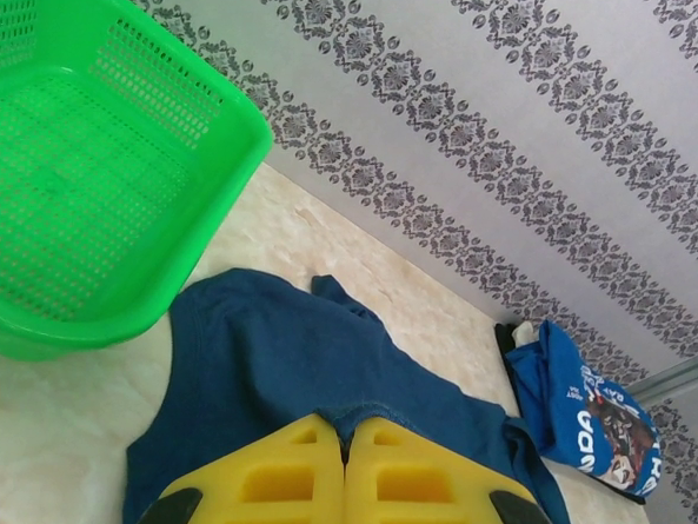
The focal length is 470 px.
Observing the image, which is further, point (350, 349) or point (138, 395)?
point (350, 349)

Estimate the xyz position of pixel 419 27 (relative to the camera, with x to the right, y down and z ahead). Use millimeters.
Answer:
(82, -270, 537)

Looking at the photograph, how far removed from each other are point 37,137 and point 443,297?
587 mm

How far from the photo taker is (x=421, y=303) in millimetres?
709

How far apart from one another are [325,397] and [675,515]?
0.777 metres

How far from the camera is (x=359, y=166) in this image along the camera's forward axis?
655 mm

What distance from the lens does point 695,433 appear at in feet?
2.799

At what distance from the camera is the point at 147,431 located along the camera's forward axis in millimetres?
330

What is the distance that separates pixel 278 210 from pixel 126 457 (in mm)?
362

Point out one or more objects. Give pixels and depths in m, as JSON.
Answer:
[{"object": "basket", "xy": [80, 161], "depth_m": 0.433}, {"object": "navy t-shirt", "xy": [292, 362], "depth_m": 0.436}]

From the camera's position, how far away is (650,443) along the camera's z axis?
2.458 feet

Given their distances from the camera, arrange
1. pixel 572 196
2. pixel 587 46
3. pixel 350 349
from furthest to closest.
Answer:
pixel 572 196 → pixel 587 46 → pixel 350 349

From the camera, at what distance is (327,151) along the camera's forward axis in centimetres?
64.1

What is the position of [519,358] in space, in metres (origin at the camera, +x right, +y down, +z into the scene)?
(0.273, 0.154, 0.739)

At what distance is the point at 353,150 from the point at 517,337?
426 millimetres

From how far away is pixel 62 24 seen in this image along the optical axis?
0.458 metres

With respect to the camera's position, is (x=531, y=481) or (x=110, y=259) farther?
(x=531, y=481)

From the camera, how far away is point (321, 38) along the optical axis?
1.796ft
